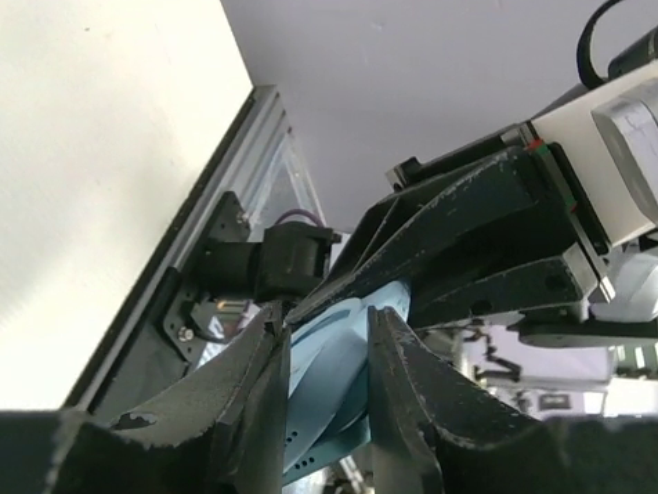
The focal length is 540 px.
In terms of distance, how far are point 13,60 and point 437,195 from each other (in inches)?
11.86

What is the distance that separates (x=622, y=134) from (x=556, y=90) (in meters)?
0.57

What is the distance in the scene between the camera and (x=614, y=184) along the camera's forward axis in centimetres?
20.9

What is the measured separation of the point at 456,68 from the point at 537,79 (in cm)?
10.1

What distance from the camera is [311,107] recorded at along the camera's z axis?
77.8 cm

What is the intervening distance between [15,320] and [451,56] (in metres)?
0.56

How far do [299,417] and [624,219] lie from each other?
15.4 centimetres

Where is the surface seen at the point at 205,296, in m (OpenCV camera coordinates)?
(-0.126, 0.051, 0.553)

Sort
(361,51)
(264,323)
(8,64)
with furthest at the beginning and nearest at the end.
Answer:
(361,51) > (8,64) > (264,323)

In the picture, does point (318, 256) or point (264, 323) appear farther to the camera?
point (318, 256)

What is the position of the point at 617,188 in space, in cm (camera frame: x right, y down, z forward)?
(11.2, -2.3, 20.9)

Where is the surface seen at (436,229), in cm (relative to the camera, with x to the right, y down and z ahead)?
(4.4, -0.7, 22.1)

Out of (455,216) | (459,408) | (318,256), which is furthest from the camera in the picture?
(318,256)

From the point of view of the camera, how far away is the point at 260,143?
2.277 feet

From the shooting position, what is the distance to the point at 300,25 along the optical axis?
0.69m

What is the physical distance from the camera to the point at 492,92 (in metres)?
0.70

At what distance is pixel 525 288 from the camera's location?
8.78 inches

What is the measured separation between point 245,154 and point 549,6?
0.39 meters

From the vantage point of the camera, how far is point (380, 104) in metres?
0.75

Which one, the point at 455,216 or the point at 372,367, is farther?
the point at 455,216

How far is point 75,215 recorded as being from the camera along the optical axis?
15.86 inches

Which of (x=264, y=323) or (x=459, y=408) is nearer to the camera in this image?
(x=459, y=408)

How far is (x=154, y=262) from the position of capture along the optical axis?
1.619 ft
